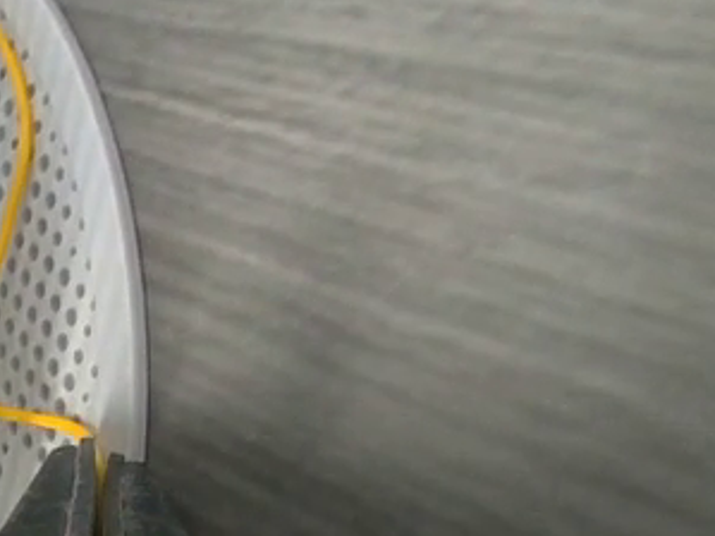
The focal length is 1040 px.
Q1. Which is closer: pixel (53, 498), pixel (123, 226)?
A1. pixel (53, 498)

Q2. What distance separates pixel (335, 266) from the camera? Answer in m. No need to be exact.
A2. 0.13

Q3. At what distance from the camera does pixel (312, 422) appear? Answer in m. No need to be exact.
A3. 0.13

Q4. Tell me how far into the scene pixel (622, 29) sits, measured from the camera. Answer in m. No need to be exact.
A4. 0.11

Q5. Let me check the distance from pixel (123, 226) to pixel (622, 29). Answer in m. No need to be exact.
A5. 0.07

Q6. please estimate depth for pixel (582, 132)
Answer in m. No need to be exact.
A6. 0.12

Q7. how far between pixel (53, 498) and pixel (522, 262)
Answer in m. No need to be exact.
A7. 0.06

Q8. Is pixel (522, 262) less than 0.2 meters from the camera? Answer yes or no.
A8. Yes

